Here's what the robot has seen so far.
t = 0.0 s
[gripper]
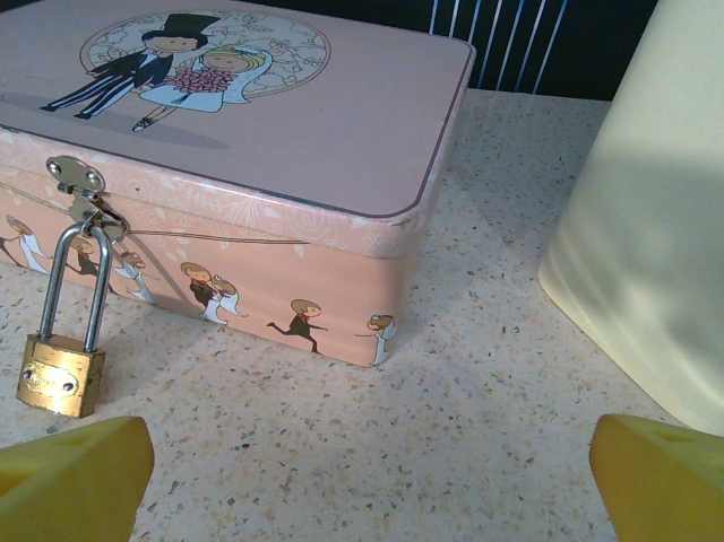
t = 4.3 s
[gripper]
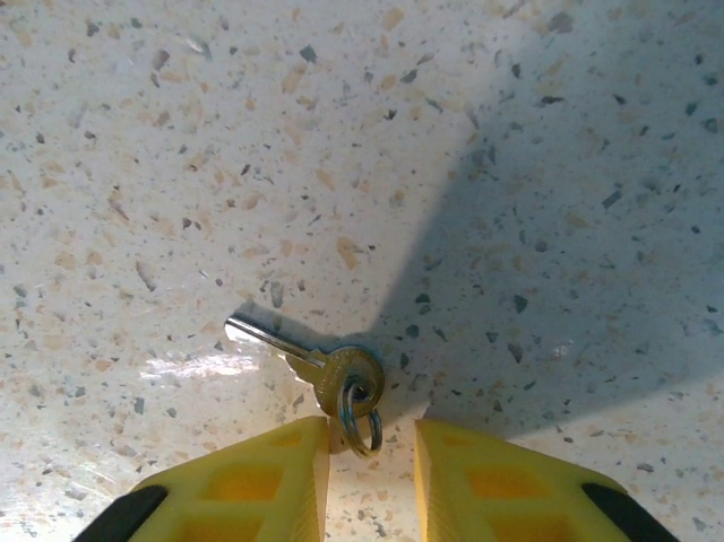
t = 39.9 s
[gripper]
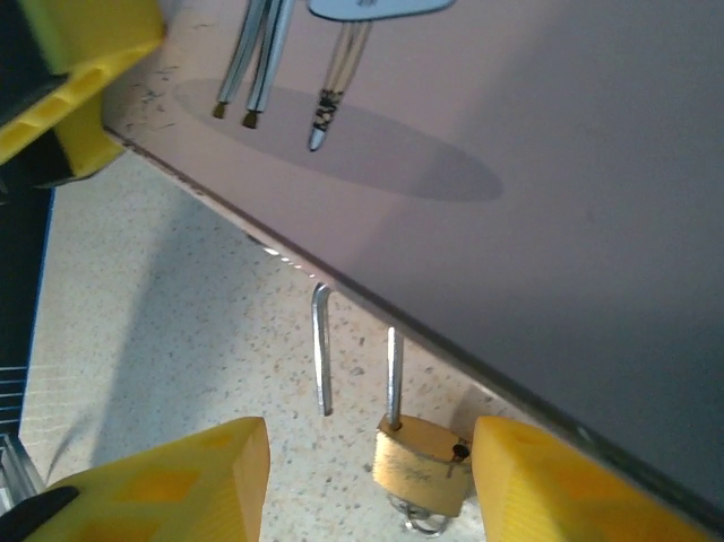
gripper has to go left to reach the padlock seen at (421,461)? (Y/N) N
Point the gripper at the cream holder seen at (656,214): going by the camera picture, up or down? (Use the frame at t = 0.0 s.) up
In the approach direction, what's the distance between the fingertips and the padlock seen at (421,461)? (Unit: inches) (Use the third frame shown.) 1 inch
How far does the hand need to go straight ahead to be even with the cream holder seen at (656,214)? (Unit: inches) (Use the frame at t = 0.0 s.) 4 inches
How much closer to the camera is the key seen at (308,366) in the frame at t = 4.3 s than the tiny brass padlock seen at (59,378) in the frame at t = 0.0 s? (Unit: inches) 3 inches
